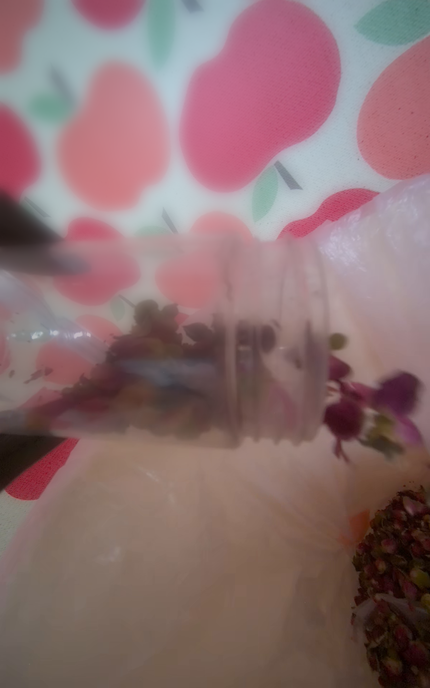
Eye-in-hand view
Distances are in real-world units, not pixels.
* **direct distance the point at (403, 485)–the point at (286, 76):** 0.44 meters
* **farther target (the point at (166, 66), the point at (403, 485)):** The point at (166, 66)
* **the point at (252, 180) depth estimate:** 0.33 meters
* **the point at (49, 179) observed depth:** 0.39 meters
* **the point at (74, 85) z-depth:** 0.31 meters
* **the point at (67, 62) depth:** 0.30 meters
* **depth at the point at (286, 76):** 0.27 meters
